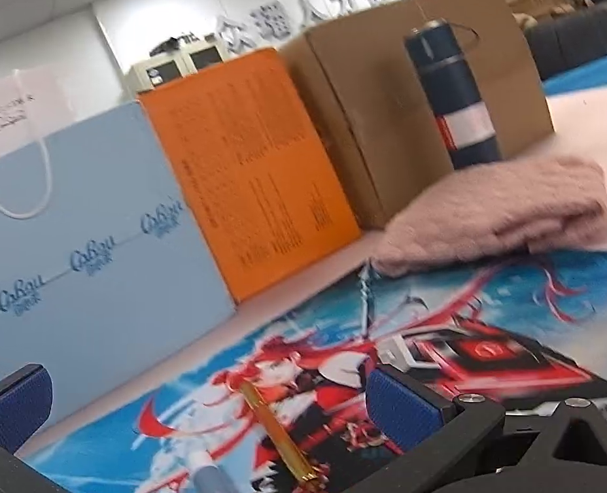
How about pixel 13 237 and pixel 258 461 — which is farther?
pixel 13 237

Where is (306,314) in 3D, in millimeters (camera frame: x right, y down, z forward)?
(4, 68, 485)

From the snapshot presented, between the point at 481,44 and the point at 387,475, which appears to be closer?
the point at 387,475

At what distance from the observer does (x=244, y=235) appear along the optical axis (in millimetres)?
604

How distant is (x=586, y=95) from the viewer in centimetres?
90.6

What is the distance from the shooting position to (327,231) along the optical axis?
0.65 metres

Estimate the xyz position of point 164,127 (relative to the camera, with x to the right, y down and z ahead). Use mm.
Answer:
(-163, -143, 557)

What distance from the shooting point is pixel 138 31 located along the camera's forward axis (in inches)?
153.57

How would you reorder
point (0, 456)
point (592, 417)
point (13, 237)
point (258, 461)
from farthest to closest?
1. point (13, 237)
2. point (258, 461)
3. point (592, 417)
4. point (0, 456)

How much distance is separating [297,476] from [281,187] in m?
0.42

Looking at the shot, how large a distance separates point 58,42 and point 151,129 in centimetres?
398.0

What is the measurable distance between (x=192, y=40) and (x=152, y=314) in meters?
4.01

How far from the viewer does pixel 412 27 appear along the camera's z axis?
62.9 cm

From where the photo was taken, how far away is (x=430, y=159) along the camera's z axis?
643mm

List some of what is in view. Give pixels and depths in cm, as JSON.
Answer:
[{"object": "mat", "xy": [551, 301], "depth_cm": 31.9}, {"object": "blue marker", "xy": [212, 483], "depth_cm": 25.3}, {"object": "gold pen", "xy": [280, 435], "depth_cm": 28.8}, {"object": "dark flask", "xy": [452, 91], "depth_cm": 53.1}, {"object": "orange box", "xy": [256, 171], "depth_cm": 60.7}, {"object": "white bag", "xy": [0, 125], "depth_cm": 43.7}]

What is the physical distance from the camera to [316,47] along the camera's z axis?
574mm

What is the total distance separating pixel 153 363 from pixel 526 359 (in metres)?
0.39

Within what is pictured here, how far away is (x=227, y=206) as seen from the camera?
594 millimetres
